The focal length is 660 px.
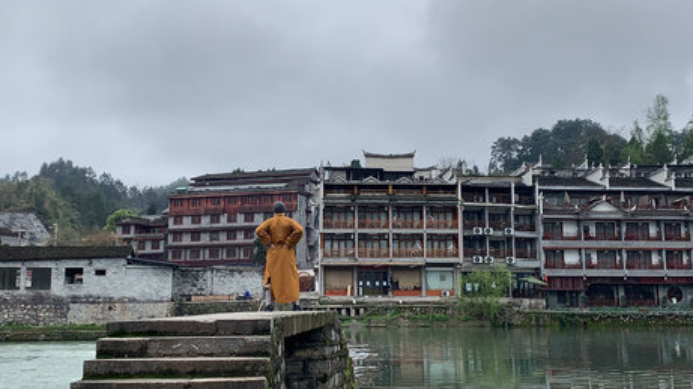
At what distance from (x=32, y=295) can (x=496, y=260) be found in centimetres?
3820

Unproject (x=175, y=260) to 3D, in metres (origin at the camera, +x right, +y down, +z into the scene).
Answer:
(-20.01, 7.73, 76.95)

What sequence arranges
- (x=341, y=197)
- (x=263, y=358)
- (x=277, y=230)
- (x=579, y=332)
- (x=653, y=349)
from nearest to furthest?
(x=263, y=358) → (x=277, y=230) → (x=653, y=349) → (x=579, y=332) → (x=341, y=197)

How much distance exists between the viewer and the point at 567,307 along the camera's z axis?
56.7 metres

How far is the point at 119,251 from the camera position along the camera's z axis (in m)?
45.8

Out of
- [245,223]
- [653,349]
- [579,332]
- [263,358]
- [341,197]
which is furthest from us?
[245,223]

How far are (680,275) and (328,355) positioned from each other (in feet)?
184

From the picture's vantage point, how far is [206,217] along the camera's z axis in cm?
7677

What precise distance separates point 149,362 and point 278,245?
208 inches

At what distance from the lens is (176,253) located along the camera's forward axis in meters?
77.5

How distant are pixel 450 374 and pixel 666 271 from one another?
149 feet

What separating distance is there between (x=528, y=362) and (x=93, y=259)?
3205 centimetres

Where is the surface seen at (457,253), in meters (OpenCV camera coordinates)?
(9.87, 5.22, 58.99)

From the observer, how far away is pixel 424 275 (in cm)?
5889

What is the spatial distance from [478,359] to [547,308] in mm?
30950

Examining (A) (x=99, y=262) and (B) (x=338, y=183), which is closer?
(A) (x=99, y=262)

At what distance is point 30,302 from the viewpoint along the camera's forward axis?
45.2m

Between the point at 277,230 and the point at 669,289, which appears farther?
the point at 669,289

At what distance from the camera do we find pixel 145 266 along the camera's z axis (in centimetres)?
4583

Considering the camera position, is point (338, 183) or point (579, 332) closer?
point (579, 332)

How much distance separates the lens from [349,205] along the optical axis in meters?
58.8

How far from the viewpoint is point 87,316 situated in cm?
4538

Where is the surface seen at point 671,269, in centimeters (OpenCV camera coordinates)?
(2884, 669, 5933)
